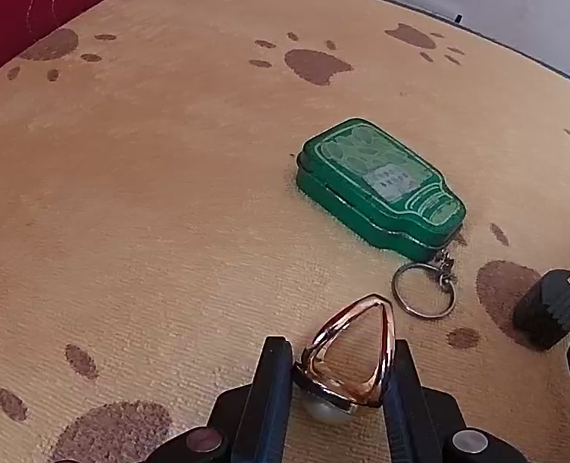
1. Farther one, the paw-print cloth at (104, 247) or the surface at (442, 106)?
surface at (442, 106)
2. Farther one, the surface at (413, 87) or the surface at (376, 22)?
surface at (376, 22)
3. Farther one, the surface at (471, 186) or the surface at (474, 260)?
surface at (471, 186)
4. Does the surface at (255, 341) sit beyond the 70 mm mark from the camera? Answer yes or no.
Yes
5. What's the depth to the surface at (223, 350) (millimeters)? Number only.
136
6. Could you work out the distance between the paw-print cloth at (104, 247) and the surface at (442, 106) (millimeters)? Number only.
206
